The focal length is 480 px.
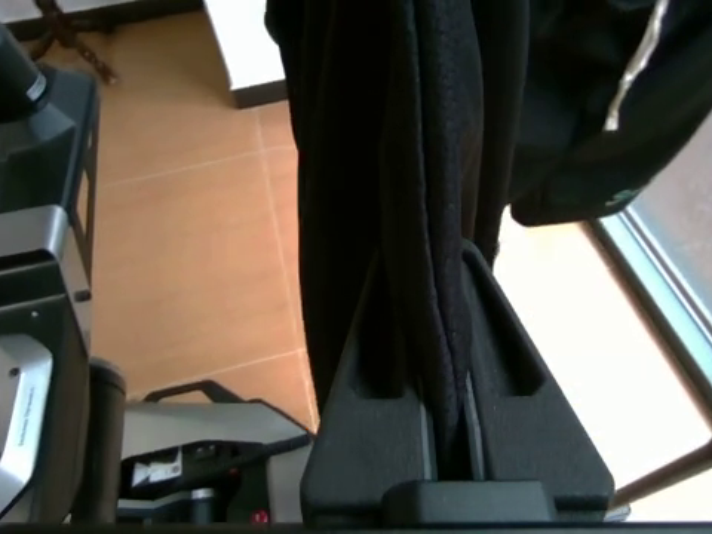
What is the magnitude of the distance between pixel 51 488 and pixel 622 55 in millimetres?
635

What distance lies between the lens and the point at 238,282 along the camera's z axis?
1.44 m

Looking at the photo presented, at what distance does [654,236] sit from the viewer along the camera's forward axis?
1.32m

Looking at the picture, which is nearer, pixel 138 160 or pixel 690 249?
pixel 690 249

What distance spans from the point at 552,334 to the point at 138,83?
1.84 m

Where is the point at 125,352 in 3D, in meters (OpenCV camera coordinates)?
(-0.622, 0.232, 1.343)

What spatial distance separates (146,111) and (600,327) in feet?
5.82

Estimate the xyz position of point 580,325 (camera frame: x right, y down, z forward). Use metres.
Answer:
(0.608, 0.158, 1.247)

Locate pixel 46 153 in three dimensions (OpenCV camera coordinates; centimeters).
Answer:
(-30.1, -11.1, 48.8)

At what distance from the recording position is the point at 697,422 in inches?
42.60

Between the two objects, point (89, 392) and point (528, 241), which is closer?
point (89, 392)

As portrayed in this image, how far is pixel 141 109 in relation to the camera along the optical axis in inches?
75.30

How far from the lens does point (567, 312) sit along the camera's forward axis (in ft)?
4.18

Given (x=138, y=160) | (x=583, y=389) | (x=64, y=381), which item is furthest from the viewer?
(x=138, y=160)

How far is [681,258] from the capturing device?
1262 millimetres

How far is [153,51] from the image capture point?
2119 millimetres

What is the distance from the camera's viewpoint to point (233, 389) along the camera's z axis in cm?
126.0

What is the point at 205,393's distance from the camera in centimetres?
107.0

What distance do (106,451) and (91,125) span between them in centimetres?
33.2

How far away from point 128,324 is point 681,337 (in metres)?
1.50

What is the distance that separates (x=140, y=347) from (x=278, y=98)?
104.3 centimetres

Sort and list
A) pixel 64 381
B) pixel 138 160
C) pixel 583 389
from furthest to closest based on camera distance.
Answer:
pixel 138 160 → pixel 583 389 → pixel 64 381

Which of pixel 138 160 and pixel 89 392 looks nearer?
pixel 89 392
